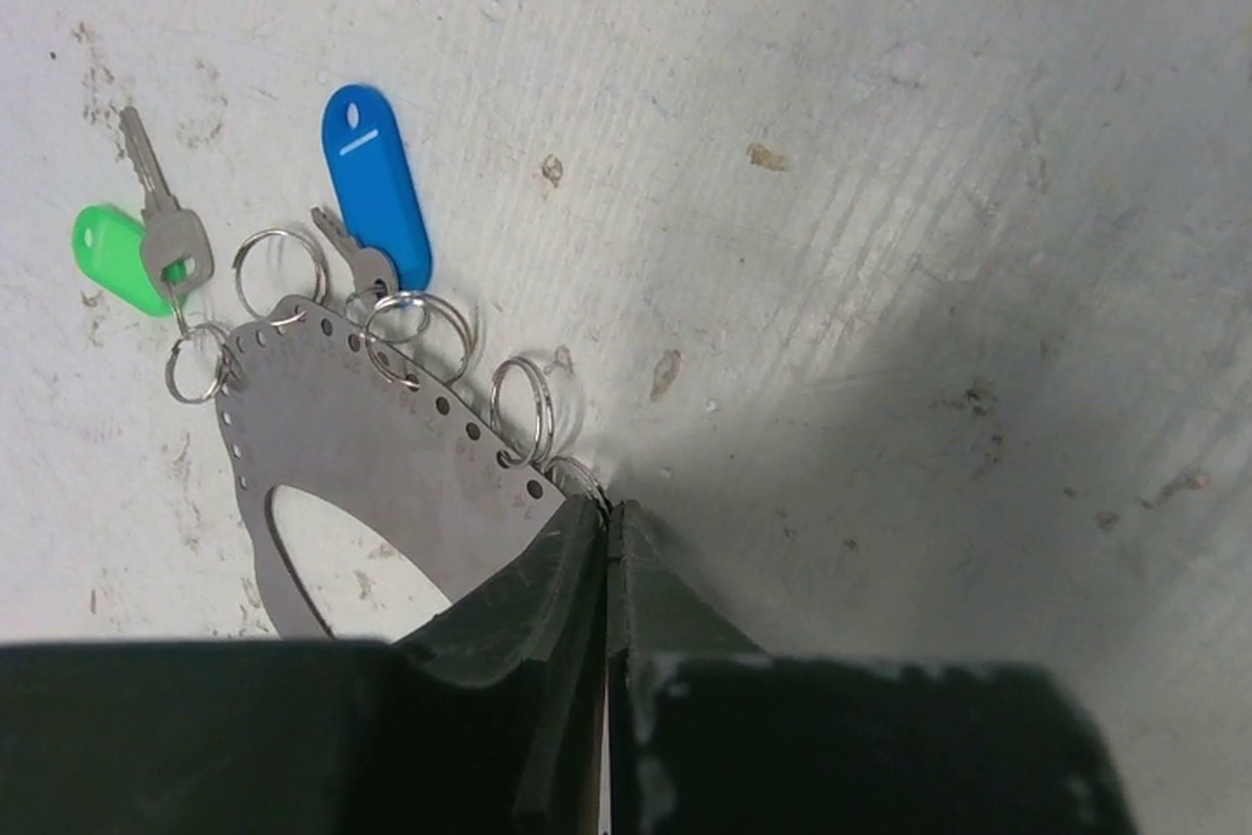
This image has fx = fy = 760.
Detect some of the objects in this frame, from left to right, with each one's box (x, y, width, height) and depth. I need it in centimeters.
green plastic key tag: [73, 205, 111, 113], 22.1 cm
silver metal key: [120, 106, 94, 193], 21.0 cm
gray metal key holder: [209, 230, 396, 408], 19.3 cm
silver metal key: [311, 207, 87, 89], 17.1 cm
blue plastic key tag: [322, 85, 111, 206], 16.5 cm

